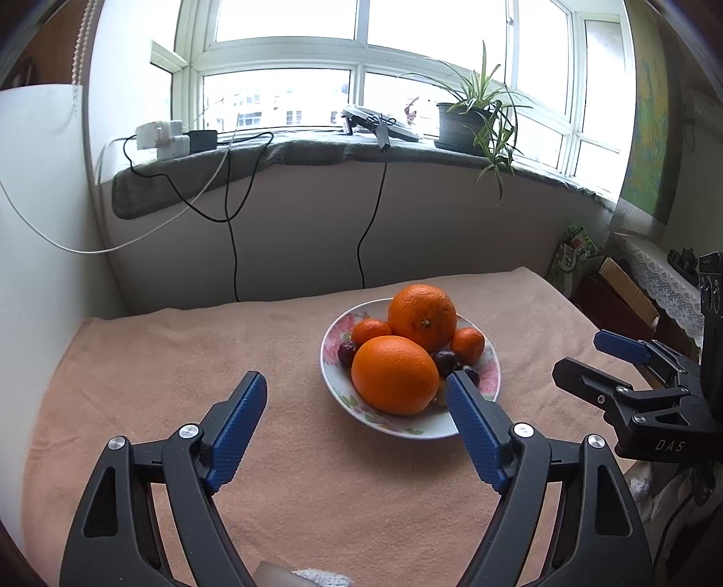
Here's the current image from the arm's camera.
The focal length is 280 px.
Query: Which is further off, the pink cloth at (327,492) or the flowered plate at (433,422)?
Result: The flowered plate
Query: Give me the width of the big orange at (395,375), please. In cm, please.
Result: About 7.1 centimeters
Query: How far into the scene is the big orange at (395,375), counting from the camera (cm)?
Result: About 20.3 centimeters
Query: Based on this photo, what's the distance between the pink cloth at (327,492) and the flowered plate at (433,422) (cm)?
Result: About 10.3 centimeters
